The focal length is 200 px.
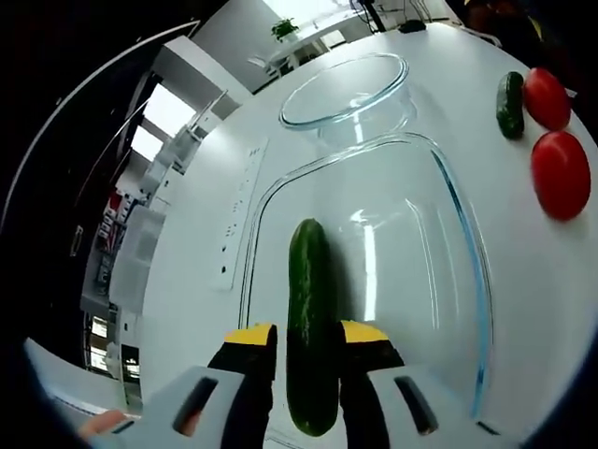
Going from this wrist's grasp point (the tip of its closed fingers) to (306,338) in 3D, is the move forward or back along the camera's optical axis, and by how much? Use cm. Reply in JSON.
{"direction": "back", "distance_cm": 3.1}

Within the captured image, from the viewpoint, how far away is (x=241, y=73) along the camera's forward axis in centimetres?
344.1

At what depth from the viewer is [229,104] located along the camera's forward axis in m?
3.052

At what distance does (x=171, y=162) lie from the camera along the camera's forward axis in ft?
6.133

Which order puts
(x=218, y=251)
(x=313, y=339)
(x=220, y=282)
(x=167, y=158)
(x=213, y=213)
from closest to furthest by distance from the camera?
(x=313, y=339), (x=220, y=282), (x=218, y=251), (x=213, y=213), (x=167, y=158)

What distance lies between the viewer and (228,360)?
0.065 metres

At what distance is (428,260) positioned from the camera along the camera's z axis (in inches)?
4.92

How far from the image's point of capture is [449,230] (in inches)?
4.81

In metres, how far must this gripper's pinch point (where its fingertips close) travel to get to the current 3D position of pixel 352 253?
0.065

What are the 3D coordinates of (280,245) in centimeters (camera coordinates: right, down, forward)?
(-2.8, 2.0, 21.8)

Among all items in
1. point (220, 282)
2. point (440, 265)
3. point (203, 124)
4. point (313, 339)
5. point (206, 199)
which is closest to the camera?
point (313, 339)

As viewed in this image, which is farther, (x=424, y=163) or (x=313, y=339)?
(x=424, y=163)

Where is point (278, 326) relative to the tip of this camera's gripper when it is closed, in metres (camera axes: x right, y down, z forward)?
(-0.024, 0.046, 0.049)

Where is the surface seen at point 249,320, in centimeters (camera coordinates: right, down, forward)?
(-6.3, 10.4, 19.8)

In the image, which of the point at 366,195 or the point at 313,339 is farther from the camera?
the point at 366,195

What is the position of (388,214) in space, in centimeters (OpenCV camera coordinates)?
(7.1, -1.1, 15.9)

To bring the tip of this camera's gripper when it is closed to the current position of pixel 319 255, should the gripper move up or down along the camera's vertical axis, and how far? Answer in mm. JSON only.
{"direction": "up", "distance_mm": 33}

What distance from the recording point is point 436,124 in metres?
0.160

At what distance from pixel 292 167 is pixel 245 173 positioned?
0.422 feet

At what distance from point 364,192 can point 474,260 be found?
0.388 ft

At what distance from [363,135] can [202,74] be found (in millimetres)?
4011

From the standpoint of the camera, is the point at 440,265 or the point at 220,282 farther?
the point at 220,282

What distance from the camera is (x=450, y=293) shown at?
0.105 meters

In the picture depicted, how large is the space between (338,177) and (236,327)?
8.31 inches

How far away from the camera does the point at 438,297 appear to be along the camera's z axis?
11.0 cm

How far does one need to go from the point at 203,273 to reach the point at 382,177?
0.304m

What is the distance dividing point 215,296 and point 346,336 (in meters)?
0.230
